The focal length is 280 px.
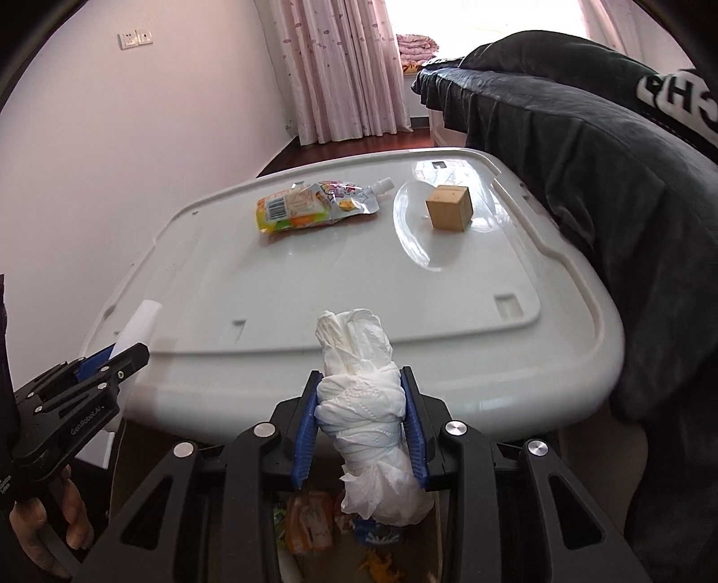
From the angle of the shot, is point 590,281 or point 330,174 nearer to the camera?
point 590,281

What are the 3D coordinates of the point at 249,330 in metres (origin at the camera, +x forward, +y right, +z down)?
(0.219, -0.095, 0.016)

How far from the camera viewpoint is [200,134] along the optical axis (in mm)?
818

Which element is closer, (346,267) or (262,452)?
(262,452)

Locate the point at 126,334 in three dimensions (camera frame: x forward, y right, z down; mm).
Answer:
(158, -186, 19)

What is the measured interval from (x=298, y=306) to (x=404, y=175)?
0.863 ft

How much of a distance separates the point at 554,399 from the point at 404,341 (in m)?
0.109

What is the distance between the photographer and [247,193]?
17.37 inches

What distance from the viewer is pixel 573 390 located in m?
0.132

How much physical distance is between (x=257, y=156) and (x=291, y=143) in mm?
527

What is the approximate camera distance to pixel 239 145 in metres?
1.115

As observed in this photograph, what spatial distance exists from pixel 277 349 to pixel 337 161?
1.219ft

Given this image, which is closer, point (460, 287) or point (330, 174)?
point (460, 287)

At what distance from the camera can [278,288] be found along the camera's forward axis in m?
0.250

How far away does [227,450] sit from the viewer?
6.9 centimetres

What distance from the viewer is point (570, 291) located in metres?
0.186

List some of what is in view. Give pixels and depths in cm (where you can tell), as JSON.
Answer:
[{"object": "dark blanket", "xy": [583, 157]}, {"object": "small wooden block", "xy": [450, 208], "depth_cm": 23.9}, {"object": "yellow juice pouch", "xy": [309, 206], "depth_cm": 29.7}, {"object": "container", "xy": [314, 520]}]

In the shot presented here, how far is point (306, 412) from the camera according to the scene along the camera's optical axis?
87mm
